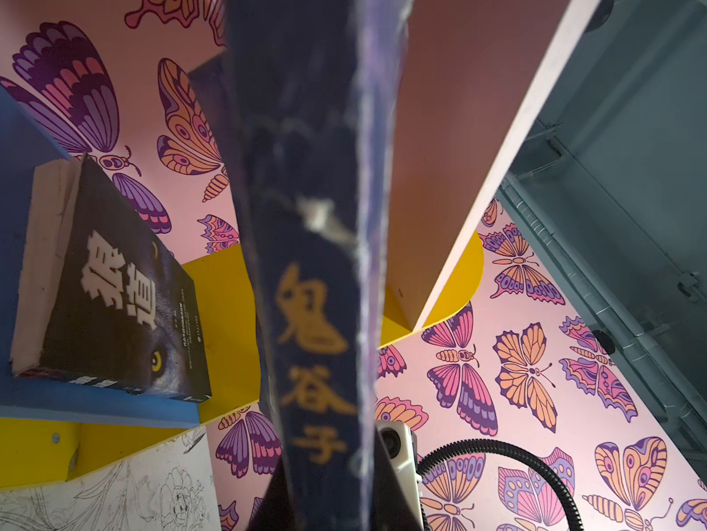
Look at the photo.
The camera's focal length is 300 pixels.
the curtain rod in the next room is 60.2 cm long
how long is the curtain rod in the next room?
the curtain rod is 60.2 cm long.
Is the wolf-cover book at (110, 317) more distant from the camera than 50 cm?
No.
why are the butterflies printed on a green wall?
the wall is pink, not green
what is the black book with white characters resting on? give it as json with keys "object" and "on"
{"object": "black book", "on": "blue shelf"}
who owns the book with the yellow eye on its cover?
can't tell from the photo
